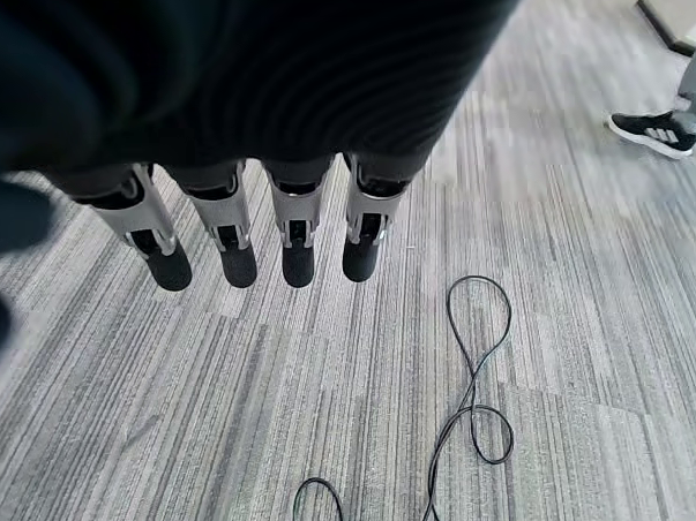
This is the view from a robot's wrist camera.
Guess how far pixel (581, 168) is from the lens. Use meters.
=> Somewhere near 0.982m.
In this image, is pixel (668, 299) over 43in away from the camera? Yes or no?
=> No
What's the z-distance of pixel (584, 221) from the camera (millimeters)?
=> Looks like 876mm.
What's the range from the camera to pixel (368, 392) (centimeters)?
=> I'd say 54.1cm.
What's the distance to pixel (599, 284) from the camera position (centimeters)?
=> 77.4cm.
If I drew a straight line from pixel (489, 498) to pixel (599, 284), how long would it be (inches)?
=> roughly 19.9in
